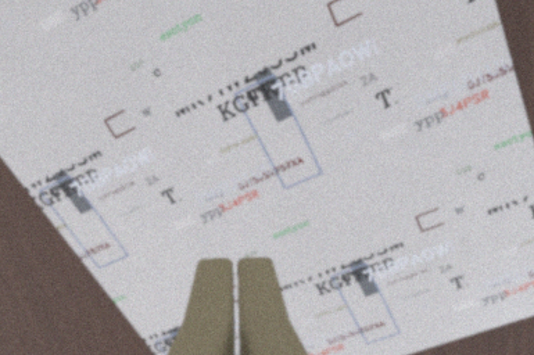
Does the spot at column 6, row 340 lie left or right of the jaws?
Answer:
left
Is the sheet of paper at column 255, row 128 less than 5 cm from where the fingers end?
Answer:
no
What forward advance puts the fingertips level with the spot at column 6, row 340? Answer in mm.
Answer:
112 mm
